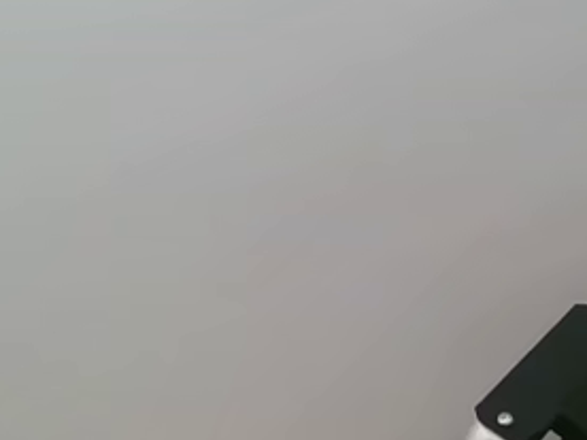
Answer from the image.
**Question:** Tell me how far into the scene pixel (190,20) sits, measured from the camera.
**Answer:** about 41 centimetres

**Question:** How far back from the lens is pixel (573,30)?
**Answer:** about 44 centimetres

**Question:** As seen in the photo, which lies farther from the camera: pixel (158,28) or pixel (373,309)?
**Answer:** pixel (373,309)

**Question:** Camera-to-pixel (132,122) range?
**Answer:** about 43 centimetres

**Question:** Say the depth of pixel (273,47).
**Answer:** about 42 centimetres

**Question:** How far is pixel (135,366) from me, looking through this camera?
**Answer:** about 48 centimetres

